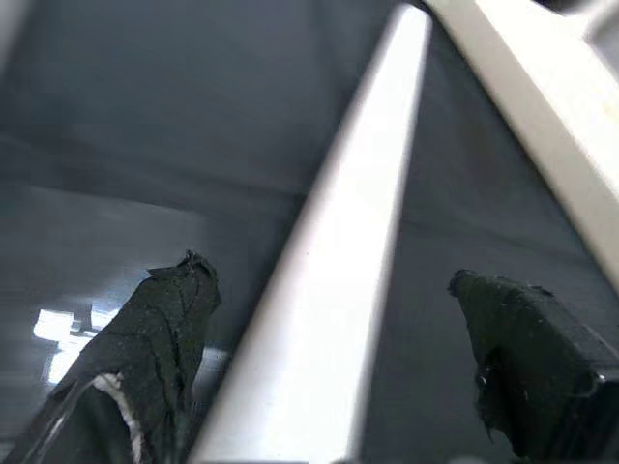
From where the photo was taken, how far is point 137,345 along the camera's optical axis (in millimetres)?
62

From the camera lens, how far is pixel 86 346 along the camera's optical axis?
6.4cm

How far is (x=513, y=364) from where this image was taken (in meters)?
0.076

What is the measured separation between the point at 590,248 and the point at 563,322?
10.10 inches

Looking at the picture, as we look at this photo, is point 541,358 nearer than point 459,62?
Yes

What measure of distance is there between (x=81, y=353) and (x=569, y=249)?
11.30 inches

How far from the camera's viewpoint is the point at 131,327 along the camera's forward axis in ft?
0.217

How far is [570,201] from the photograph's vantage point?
28.3 centimetres

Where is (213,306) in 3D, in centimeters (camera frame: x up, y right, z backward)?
(-2.0, -2.6, -9.9)

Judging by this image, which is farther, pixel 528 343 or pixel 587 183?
pixel 587 183

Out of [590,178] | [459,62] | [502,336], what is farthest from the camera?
[459,62]

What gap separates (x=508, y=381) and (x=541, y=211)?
227 mm

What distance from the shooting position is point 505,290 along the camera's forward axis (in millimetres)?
82

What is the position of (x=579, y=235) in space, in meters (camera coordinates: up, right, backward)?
(-0.004, 0.189, -0.278)

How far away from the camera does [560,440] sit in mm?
63

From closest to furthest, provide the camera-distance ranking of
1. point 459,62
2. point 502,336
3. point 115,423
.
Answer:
point 115,423 < point 502,336 < point 459,62

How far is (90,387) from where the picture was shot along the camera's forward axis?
55mm

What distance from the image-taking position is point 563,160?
286 mm

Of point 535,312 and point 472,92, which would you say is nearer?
point 535,312

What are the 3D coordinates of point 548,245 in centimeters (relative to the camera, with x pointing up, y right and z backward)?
(-1.0, 15.0, -25.0)

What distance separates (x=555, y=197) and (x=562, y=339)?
0.876ft

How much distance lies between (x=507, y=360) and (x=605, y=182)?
0.849 ft
